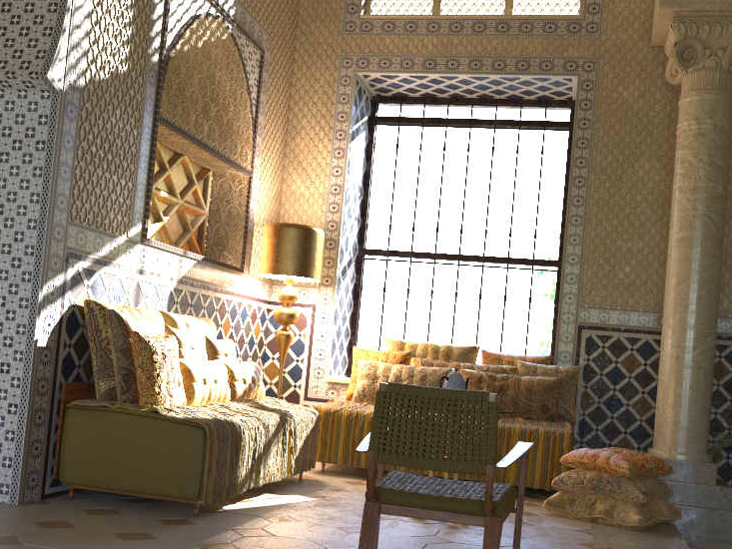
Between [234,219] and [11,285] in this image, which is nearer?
[11,285]

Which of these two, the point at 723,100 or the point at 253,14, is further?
the point at 253,14

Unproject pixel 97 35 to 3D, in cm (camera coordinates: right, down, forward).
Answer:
(-215, -191, 727)

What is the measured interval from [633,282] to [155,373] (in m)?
6.01

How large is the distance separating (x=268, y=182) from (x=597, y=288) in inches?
167

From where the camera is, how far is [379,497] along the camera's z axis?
15.0 feet

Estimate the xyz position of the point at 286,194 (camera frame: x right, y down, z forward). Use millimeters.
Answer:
(-1038, -1040, 11618)

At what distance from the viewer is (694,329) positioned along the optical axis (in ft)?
30.7

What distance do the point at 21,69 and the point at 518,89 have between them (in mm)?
6740

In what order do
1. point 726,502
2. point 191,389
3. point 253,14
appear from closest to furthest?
point 191,389, point 726,502, point 253,14

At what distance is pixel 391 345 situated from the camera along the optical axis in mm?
10819

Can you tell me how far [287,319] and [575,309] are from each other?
346cm

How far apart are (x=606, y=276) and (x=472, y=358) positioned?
187cm

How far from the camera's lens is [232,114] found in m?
9.93

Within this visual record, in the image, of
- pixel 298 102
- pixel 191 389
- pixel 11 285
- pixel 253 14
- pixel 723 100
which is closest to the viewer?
pixel 11 285

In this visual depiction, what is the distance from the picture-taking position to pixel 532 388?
388 inches

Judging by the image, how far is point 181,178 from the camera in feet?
31.2

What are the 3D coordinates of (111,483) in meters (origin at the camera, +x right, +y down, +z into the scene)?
(-1.95, 1.60, 6.73)

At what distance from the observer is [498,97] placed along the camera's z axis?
12.0 m

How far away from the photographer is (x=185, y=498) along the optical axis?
21.7 ft

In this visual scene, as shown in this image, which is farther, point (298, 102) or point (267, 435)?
point (298, 102)

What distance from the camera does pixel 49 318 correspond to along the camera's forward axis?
22.3ft

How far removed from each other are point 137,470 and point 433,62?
6.77 metres
